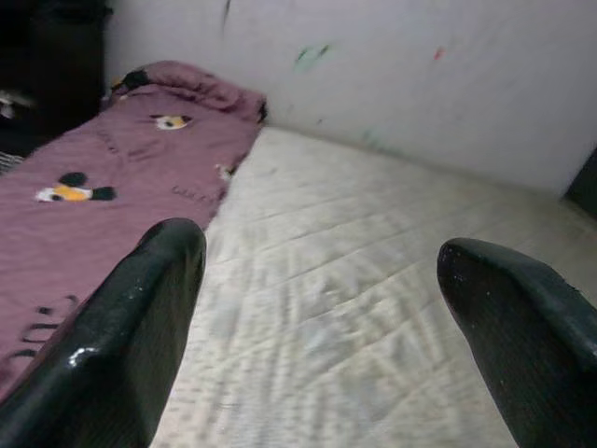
Input: What's farther from the viewpoint: pixel (179, 349) or pixel (251, 109)?
Output: pixel (251, 109)
Input: For this image, determine the depth of pixel (270, 367).
Output: 21 in
Input: I need the actual distance from pixel (202, 329) to pixel (507, 416), not the on-screen one.
Output: 21 in
Input: Pick the nearer of pixel (459, 279) and pixel (202, 329).
Output: pixel (459, 279)
Input: Which object, pixel (507, 416) or pixel (126, 127), has more distance to the camera?
Output: pixel (126, 127)
